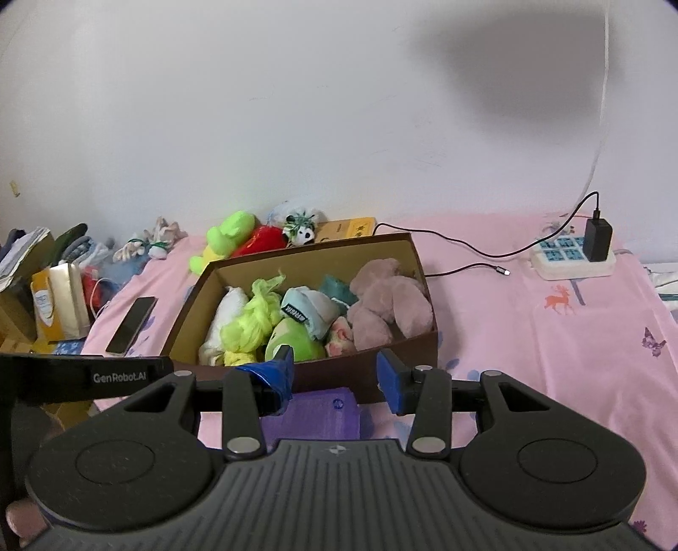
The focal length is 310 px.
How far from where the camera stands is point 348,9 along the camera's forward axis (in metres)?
0.435

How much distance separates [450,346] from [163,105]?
800 millimetres

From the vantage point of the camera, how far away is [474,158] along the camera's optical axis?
574 mm

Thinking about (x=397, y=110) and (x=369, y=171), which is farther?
(x=369, y=171)

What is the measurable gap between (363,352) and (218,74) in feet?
2.093

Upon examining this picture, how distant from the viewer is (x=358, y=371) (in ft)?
0.992

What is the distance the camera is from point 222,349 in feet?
1.350

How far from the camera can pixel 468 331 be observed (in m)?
0.413

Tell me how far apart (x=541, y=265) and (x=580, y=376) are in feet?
0.695

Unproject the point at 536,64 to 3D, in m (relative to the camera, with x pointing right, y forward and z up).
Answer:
(0.384, 0.417, 0.408)

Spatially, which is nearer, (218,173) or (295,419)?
(295,419)

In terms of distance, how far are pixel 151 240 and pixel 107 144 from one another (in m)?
0.337

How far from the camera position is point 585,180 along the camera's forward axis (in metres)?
0.527

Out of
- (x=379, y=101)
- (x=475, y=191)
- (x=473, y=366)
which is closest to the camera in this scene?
(x=473, y=366)

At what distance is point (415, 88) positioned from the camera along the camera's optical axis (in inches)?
20.27

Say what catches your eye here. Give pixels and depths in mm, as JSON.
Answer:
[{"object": "pink bear", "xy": [386, 297], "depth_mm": 350}, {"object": "power strip", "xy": [572, 259], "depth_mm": 429}, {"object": "brown cardboard box", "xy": [407, 343], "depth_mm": 287}, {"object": "phone", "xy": [131, 324], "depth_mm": 580}, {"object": "purple block", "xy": [314, 413], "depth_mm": 292}, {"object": "green plush", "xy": [225, 237], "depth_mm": 638}]

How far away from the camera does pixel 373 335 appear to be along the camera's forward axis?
1.029ft

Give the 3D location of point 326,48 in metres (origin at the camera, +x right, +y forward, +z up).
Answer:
(-0.022, 0.493, 0.436)
